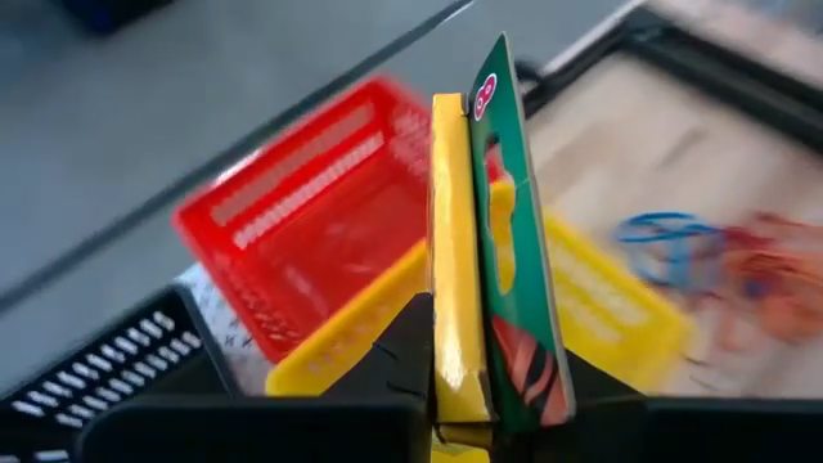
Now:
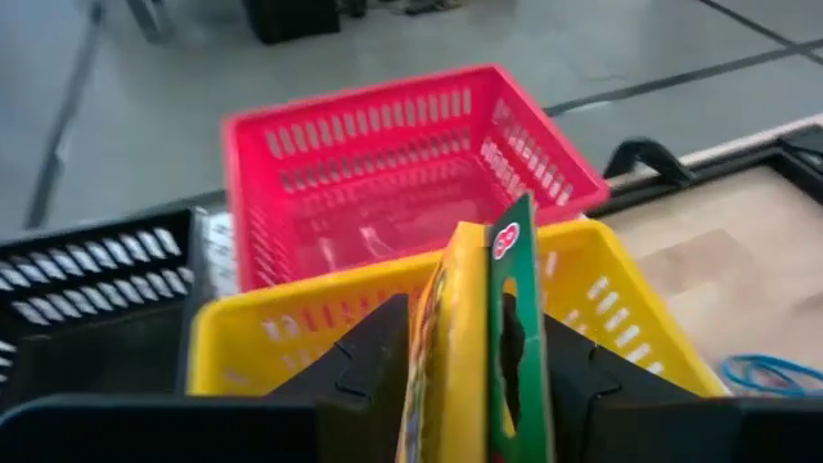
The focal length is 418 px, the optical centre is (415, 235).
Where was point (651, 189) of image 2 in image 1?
[532, 103]
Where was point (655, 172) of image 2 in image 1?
[532, 85]
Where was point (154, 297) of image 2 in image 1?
[165, 366]
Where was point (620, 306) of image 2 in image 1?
hidden
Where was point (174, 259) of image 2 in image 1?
[173, 330]
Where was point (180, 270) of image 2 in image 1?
[181, 336]
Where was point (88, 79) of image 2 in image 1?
out of view
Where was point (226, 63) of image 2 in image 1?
[64, 71]
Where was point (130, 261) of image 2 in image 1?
[135, 348]
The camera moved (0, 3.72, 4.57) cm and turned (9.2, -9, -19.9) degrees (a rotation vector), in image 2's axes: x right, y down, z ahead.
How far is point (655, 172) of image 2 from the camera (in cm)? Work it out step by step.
Match in image 1: (532, 85)
Lens distortion: small
Without the rotation = (532, 85) rotated by (-9.2, 9, 19.9) degrees = (635, 210)
Disparity in y = 210 - 172 = 38 px
Pixels from centre = 210 - 235 = -25 px
Depth = (focal length × move down - pixels from centre × move ahead) / disparity = (418 × 3.72 - (-25) × 4.57) / 38 = (1554.96 - (-114.25)) / 38 = 1669.21 / 38 = 43.9 cm
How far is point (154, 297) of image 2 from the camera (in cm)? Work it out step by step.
Match in image 1: (165, 366)
Lens distortion: small
Without the rotation = (165, 366) rotated by (-9.2, 9, 19.9) degrees = (199, 347)
Disparity in y = 347 - 297 = 50 px
Pixels from centre = 347 - 235 = 112 px
Depth = (focal length × move down - pixels from centre × move ahead) / disparity = (418 × 3.72 - 112 × 4.57) / 50 = (1554.96 - 511.84) / 50 = 1043.12 / 50 = 20.9 cm
